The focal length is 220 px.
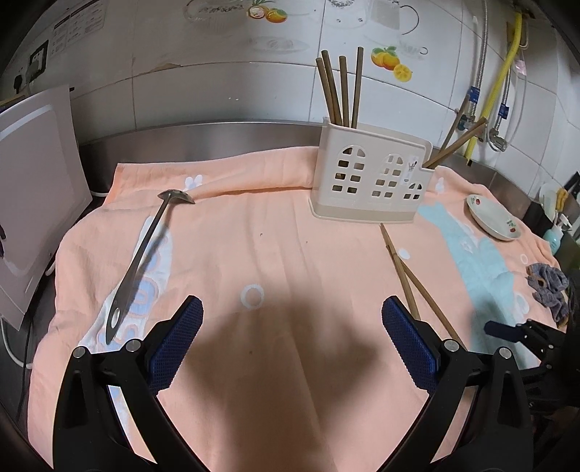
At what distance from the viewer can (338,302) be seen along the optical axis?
0.732ft

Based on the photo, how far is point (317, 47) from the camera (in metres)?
0.276

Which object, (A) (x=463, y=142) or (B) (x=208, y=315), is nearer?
(B) (x=208, y=315)

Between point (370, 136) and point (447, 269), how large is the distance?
0.224 m

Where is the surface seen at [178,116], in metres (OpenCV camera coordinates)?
(-0.200, -0.209, 0.318)

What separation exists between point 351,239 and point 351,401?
212mm

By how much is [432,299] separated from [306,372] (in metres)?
0.178

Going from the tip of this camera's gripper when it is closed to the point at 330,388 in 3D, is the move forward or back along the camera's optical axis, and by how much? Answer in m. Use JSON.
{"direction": "forward", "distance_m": 0.022}

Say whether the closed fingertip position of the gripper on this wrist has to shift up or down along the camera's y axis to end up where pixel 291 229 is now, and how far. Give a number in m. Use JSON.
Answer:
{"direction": "up", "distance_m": 0.042}

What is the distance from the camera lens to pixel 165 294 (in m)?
0.202

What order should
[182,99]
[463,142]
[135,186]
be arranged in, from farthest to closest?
1. [135,186]
2. [182,99]
3. [463,142]

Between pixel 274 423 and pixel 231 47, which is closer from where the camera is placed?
pixel 274 423

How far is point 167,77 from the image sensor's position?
0.265 metres

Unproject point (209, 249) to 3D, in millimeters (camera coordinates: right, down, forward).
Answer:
(-101, 18, 258)

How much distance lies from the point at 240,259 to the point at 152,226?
4.78 inches

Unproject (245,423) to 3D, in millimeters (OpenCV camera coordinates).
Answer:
(-35, 143, 122)

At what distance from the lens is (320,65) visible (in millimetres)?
190

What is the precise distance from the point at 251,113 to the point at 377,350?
390 millimetres

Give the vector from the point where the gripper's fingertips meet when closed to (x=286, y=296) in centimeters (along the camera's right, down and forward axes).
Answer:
(-0.6, 2.8, 9.2)

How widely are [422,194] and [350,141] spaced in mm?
169

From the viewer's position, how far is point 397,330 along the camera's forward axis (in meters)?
0.090

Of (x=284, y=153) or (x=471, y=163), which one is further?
(x=471, y=163)

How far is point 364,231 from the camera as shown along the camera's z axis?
32.5cm

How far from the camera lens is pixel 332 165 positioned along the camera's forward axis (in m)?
0.285

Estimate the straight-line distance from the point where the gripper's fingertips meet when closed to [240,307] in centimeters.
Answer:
9.7

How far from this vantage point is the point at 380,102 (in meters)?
0.356

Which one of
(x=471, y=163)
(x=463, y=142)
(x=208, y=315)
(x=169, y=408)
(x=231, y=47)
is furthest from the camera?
(x=471, y=163)
